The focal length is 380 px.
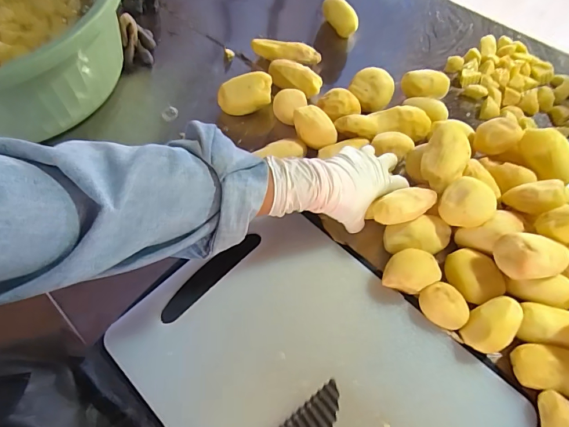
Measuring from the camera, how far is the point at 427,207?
0.445 metres

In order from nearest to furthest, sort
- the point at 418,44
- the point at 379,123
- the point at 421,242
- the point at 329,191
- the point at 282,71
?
1. the point at 329,191
2. the point at 421,242
3. the point at 379,123
4. the point at 282,71
5. the point at 418,44

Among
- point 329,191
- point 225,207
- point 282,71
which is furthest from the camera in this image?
point 282,71

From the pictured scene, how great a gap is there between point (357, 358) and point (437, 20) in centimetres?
66.8

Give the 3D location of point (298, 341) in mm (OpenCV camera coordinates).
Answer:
(16, 144, 423)

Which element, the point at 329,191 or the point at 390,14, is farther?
the point at 390,14

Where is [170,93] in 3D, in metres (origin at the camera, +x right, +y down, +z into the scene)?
(-0.203, -0.213, 0.671)

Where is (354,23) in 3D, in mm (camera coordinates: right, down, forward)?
(129, -351, 696)

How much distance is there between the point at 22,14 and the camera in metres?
0.566

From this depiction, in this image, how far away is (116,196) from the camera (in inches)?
10.19

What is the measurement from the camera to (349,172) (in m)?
0.429

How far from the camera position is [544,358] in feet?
1.277

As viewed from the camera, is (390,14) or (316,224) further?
(390,14)

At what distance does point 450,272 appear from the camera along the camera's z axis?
44.7cm

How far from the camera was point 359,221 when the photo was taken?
0.459m

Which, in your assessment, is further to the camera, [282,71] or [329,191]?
[282,71]

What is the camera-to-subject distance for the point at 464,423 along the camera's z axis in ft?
1.240

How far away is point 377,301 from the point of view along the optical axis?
17.30 inches

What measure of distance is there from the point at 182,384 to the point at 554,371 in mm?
385

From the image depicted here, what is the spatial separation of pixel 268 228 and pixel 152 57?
41.2cm

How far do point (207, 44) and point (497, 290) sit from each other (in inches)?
25.20

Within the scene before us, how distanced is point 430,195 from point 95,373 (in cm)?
42.9

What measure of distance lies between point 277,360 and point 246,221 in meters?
0.179
